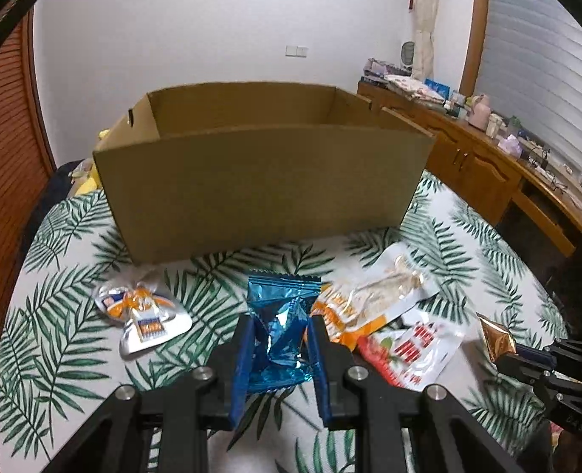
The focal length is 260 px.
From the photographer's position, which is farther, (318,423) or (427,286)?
(427,286)

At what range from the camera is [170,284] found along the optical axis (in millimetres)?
211

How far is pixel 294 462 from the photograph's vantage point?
0.383 ft

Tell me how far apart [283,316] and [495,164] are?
1.477 metres

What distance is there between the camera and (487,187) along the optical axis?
3.638ft

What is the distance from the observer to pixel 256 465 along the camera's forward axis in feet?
0.371

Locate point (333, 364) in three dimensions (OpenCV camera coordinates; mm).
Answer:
(15, 45, 83)

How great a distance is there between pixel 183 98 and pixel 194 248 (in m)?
0.248

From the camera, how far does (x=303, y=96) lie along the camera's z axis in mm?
385

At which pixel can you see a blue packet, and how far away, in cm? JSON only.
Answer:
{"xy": [281, 327], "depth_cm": 11.7}

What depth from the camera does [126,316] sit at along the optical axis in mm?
164

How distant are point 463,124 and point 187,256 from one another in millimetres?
1741

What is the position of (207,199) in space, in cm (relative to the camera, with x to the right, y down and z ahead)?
(-6.6, -3.0, 19.8)

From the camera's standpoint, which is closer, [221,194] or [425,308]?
[221,194]

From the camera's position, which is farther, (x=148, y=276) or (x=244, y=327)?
(x=148, y=276)

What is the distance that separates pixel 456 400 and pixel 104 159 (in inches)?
8.84

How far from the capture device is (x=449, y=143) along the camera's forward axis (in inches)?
51.00

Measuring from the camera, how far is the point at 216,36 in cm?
136.6

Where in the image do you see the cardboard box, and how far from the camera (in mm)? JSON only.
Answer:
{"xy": [260, 183], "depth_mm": 205}
